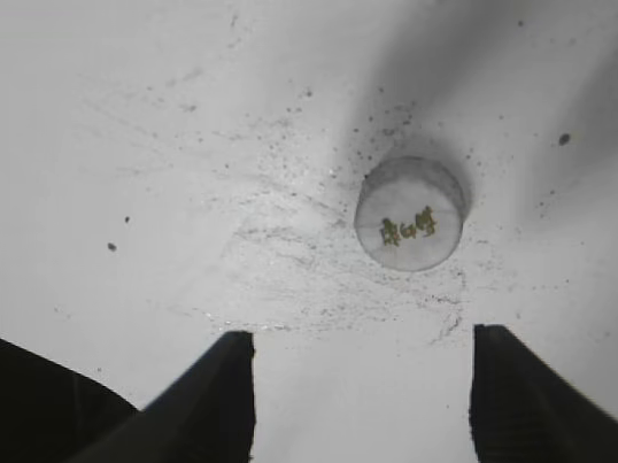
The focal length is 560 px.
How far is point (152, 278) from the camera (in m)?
0.19
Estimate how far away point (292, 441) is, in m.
0.22
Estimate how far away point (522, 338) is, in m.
0.18
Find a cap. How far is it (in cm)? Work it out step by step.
Location: (408, 214)
Edge pixels: (399, 270), (421, 158)
Apparent size = √((421 - 399)² + (270 - 158)²) = 114 px
Real size ≈ 3.1 cm
Distance from the camera = focal length · real size / apparent size = 560 · 3.1 / 114 = 15.2 cm
